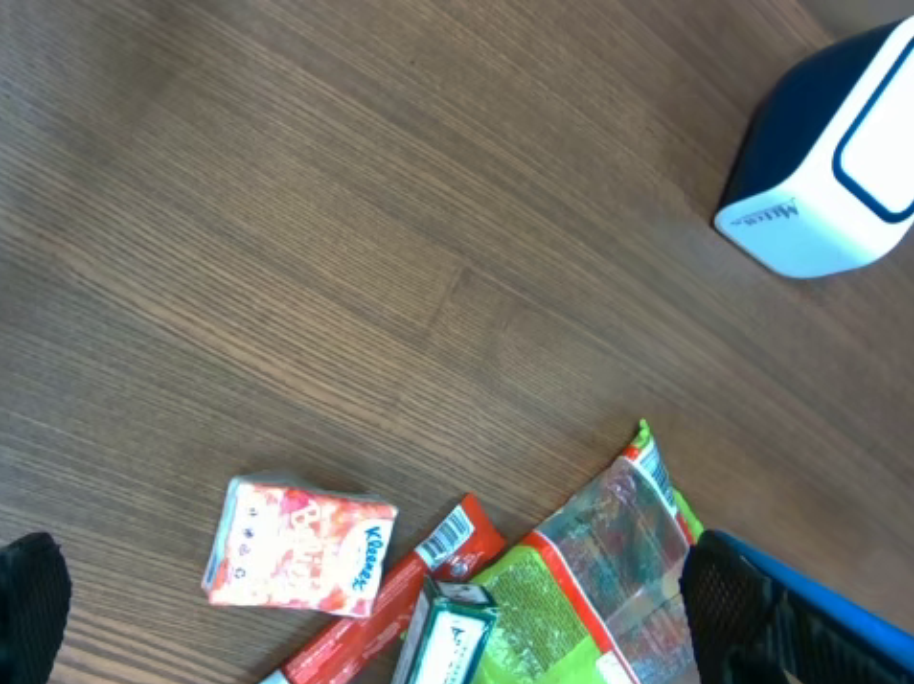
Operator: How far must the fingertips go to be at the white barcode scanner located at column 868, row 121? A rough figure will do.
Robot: Approximately 38 cm.
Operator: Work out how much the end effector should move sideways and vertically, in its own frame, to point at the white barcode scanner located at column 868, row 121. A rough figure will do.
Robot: 26 cm right and 4 cm up.
